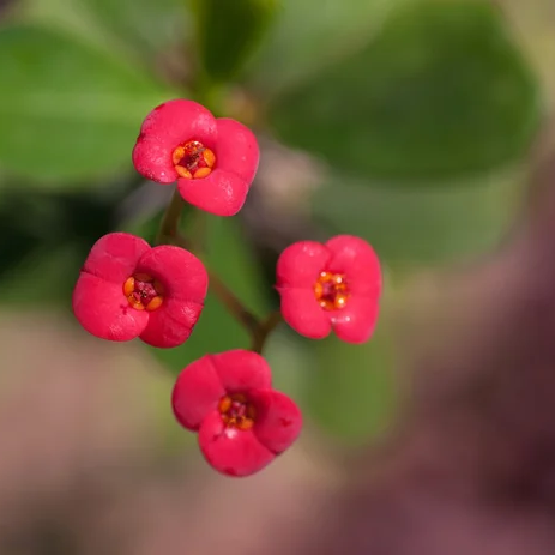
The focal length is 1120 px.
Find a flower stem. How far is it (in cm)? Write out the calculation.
Location: (216, 281)
Edges: (163, 213), (265, 342)
Apparent span = sqrt((265 - 163)**2 + (342 - 213)**2) = 164 px
Real span ~ 1.8 cm
Depth = focal length * real span / apparent span = 1120 * 1.8 / 164 = 12.3 cm
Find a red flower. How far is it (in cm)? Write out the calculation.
Location: (139, 291)
Edges: (76, 284), (204, 297)
Apparent span = sqrt((204 - 76)**2 + (297 - 284)**2) = 129 px
Real span ~ 1.3 cm
Depth = focal length * real span / apparent span = 1120 * 1.3 / 129 = 11.3 cm
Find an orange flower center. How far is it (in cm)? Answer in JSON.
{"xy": [193, 160], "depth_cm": 11.3}
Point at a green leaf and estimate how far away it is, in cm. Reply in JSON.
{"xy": [49, 102], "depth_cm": 14.9}
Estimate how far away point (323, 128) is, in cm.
15.6
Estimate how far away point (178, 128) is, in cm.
11.1
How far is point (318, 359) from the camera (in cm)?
19.5
